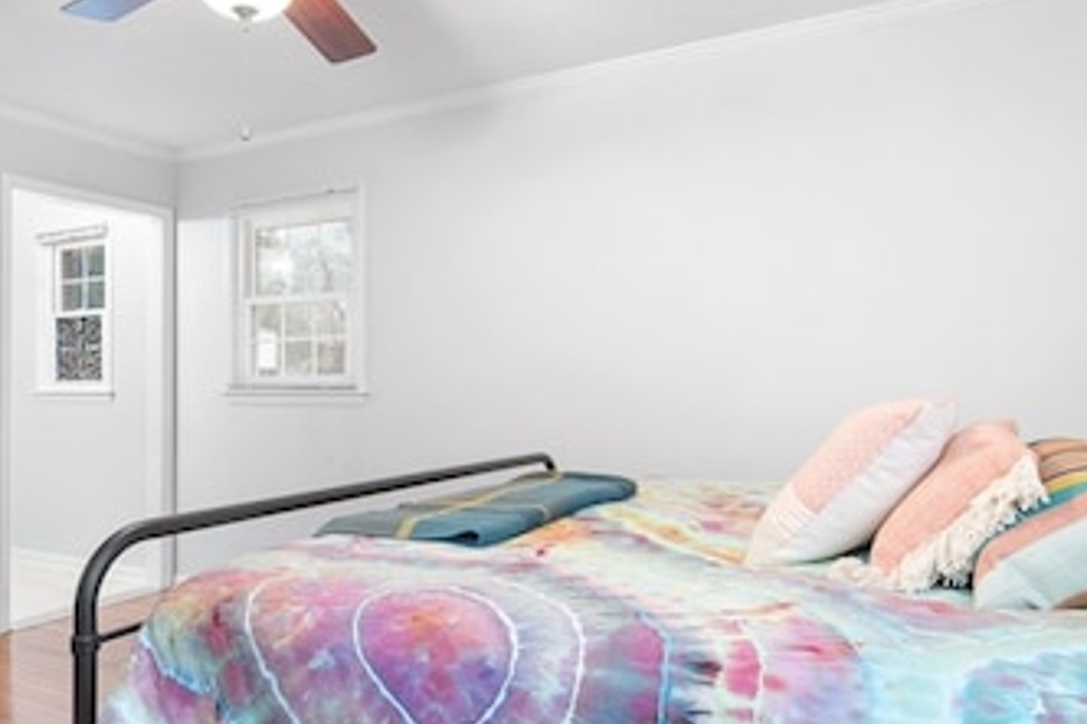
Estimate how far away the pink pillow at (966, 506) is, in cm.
149.0
